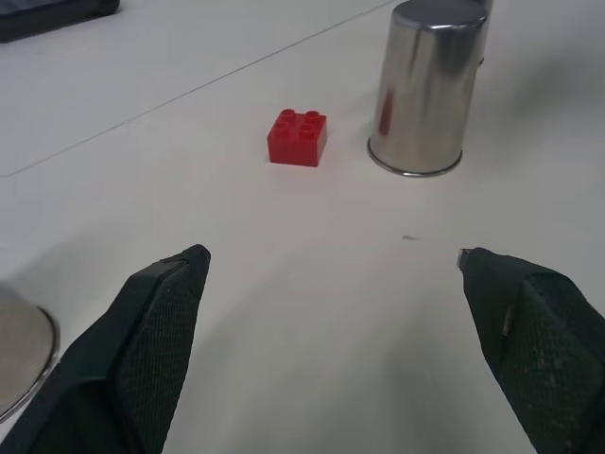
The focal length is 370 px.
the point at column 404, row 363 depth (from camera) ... 0.131m
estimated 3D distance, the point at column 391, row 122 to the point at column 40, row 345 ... 0.200m
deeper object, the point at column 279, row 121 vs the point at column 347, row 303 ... the point at column 279, row 121
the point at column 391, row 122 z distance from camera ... 0.214m
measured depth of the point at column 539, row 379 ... 0.067m
